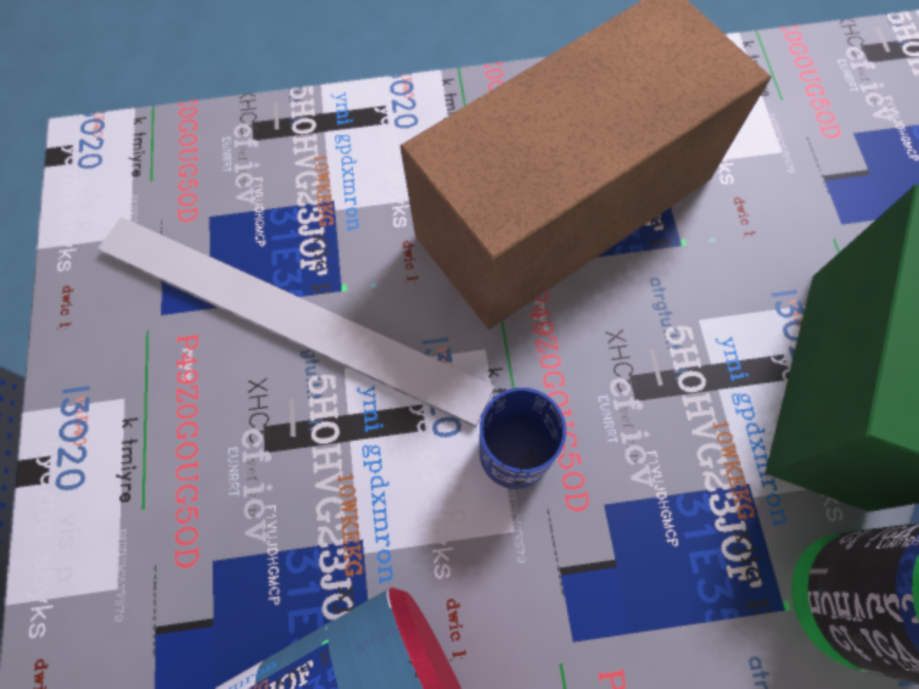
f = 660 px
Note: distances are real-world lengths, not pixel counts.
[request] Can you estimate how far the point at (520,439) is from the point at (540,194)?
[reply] Around 10.9 centimetres
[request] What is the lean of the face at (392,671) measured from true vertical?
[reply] Around 69°
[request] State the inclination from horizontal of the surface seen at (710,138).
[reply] Around 90°
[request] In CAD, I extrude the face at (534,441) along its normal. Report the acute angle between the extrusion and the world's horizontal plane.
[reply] Around 90°
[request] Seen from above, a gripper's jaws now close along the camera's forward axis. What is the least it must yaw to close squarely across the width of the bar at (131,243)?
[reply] Around 26°
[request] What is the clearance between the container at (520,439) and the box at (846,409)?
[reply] Around 9.6 centimetres
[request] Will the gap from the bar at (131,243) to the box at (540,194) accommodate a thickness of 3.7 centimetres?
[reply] No
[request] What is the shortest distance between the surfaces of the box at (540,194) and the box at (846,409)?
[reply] Around 7.2 centimetres
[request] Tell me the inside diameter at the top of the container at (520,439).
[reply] Around 3.1 centimetres
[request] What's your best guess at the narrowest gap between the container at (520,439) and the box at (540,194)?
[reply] Around 4.5 centimetres
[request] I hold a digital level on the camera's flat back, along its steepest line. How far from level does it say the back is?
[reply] Around 20°
